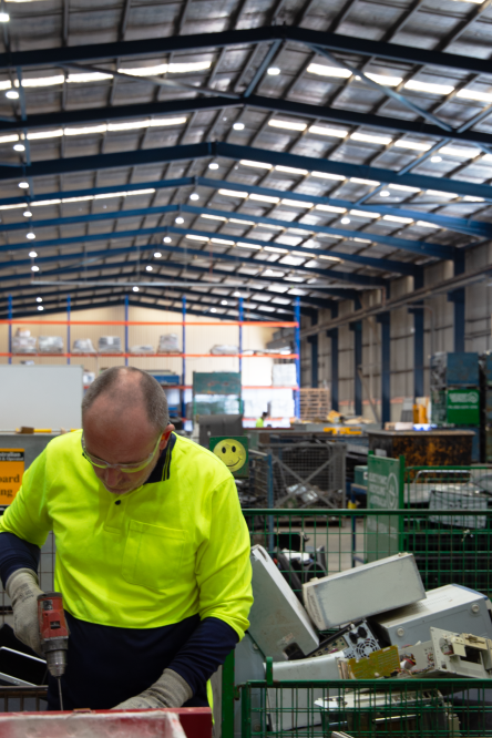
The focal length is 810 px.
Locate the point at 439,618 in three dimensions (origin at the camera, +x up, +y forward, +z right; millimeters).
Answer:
(-1266, 4138, 976)

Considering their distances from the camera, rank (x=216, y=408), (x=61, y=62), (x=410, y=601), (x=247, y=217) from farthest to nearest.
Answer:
(x=247, y=217)
(x=216, y=408)
(x=61, y=62)
(x=410, y=601)

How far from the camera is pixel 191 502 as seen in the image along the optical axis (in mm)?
2194

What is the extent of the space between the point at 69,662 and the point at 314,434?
44.0ft

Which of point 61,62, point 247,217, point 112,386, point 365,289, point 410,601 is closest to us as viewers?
point 112,386

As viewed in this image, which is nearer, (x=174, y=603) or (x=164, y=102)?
(x=174, y=603)

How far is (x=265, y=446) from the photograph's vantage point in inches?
516

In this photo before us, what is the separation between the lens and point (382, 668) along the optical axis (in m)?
3.72

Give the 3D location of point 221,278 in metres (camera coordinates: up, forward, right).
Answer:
(3.59, 32.53, -1.01)

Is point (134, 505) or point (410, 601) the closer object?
point (134, 505)

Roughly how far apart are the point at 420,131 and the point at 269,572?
531 inches

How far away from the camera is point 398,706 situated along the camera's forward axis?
11.4 ft

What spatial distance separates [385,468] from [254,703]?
8.91 ft

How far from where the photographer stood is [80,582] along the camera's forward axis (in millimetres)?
2206

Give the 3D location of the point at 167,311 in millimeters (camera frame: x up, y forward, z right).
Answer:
(2705, 38611, -3726)

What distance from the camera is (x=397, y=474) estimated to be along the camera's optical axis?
5.94 meters

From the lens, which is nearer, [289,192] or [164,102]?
[164,102]

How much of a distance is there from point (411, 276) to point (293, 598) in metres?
24.9

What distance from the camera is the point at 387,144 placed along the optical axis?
18.1 metres

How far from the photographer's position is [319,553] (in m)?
6.12

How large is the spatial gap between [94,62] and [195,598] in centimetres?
1213

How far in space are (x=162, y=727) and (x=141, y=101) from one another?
1578cm

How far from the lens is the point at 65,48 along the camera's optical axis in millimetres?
12477
